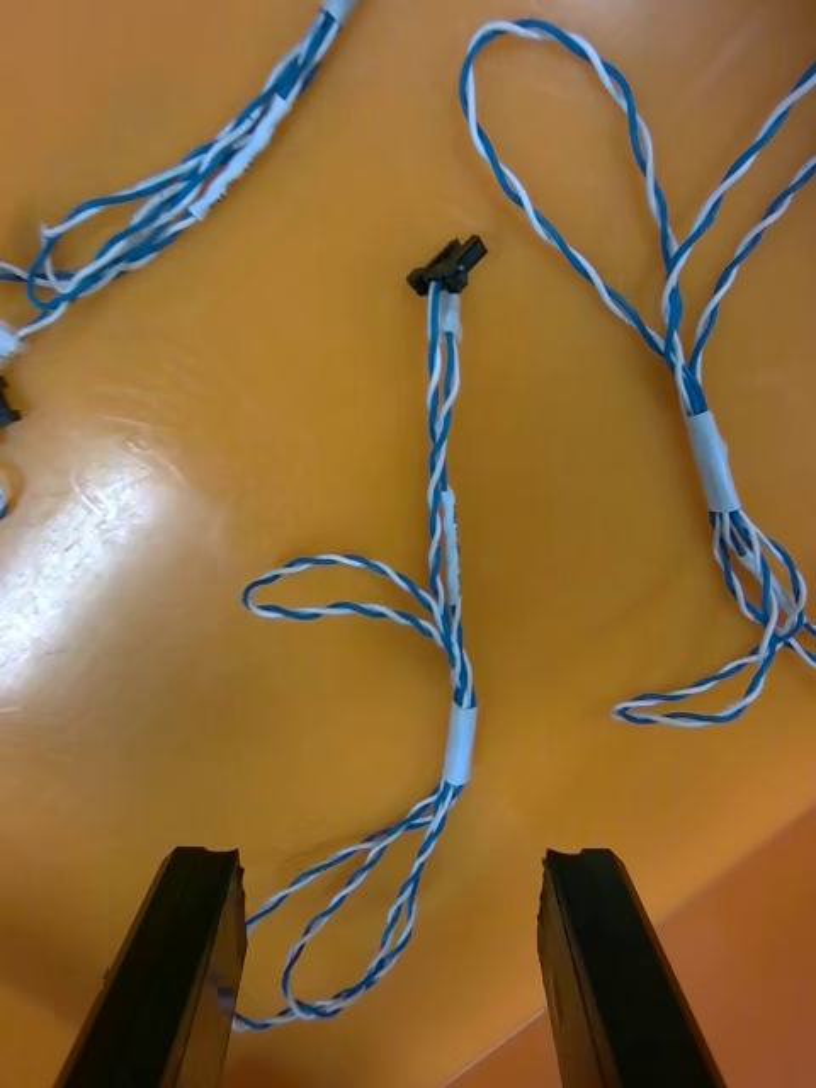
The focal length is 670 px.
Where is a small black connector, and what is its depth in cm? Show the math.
Location: (446, 264)
Endpoints: (420, 295), (484, 244)
Size in pixels = √((484 - 420)² + (295 - 244)²) = 82 px
True size ≈ 1.3 cm
Distance from the camera = focal length · true size / size in pixels = 670 · 1.3 / 82 = 10.6 cm
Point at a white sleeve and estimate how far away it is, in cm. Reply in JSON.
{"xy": [459, 743], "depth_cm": 14.4}
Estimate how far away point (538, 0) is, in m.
0.10
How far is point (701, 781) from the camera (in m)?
0.15
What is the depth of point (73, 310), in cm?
11.8
